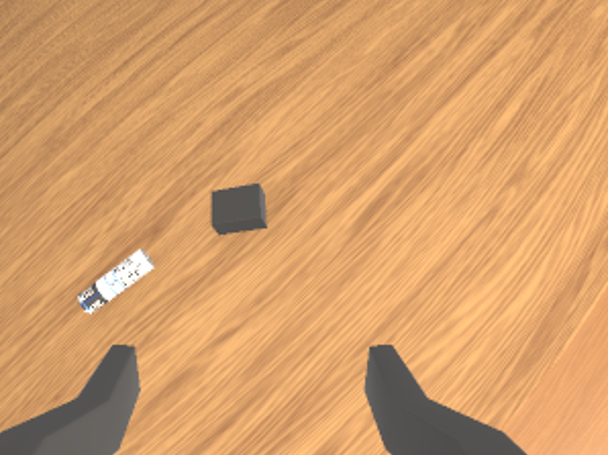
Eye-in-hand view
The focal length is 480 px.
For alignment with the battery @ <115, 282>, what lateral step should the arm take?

left by 10.5 centimeters

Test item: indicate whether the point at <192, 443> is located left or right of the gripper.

left

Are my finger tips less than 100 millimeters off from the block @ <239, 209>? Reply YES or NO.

NO

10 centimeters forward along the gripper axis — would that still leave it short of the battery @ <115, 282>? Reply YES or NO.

YES

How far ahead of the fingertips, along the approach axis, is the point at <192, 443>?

13.1 centimeters

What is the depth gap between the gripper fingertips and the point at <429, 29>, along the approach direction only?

31.9 centimeters

